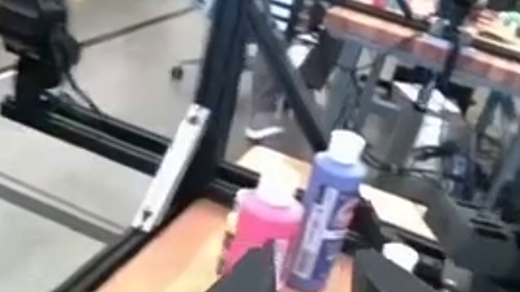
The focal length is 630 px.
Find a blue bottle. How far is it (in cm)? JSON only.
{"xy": [337, 173], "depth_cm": 57.0}
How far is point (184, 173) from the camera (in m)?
0.710
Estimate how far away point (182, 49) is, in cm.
394.7
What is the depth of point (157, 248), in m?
0.637
